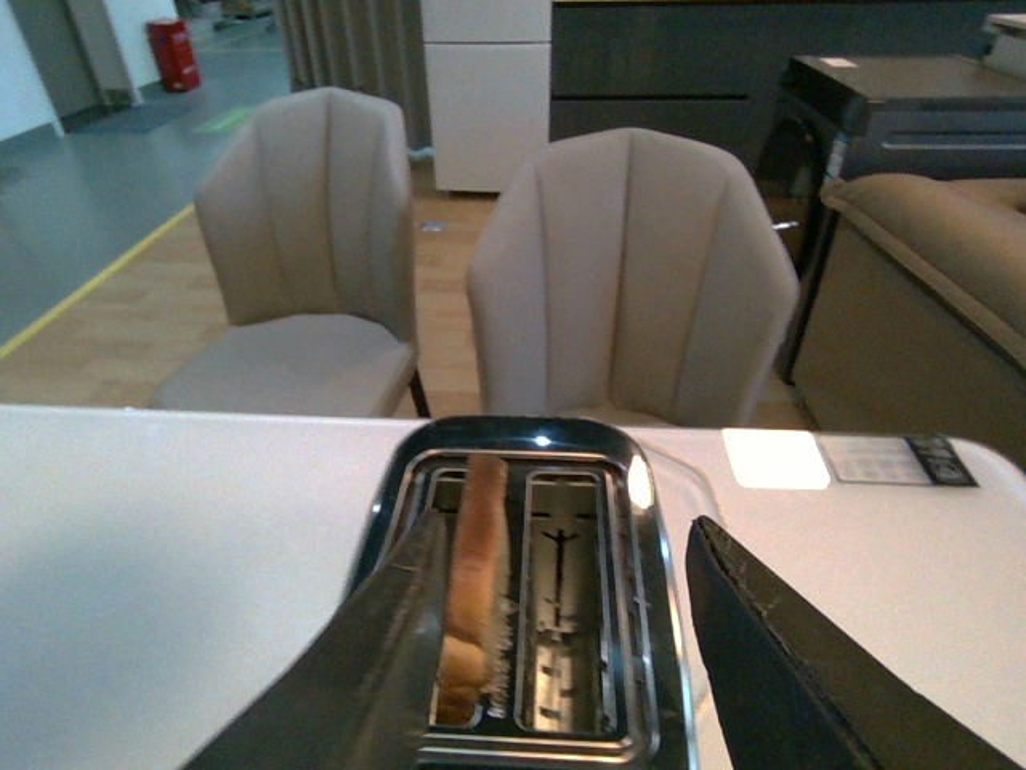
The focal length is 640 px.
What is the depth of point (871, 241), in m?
1.495
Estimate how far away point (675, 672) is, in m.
0.262
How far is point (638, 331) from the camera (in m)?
1.078
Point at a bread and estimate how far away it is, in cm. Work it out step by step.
Location: (478, 565)
Opposite edges: (461, 724), (491, 456)
Apparent span = sqrt((491 - 461)^2 + (724 - 456)^2) = 270 px
Actual span ≈ 11.7 cm
Depth = focal length * actual span / apparent span = 640 * 11.7 / 270 = 27.7 cm
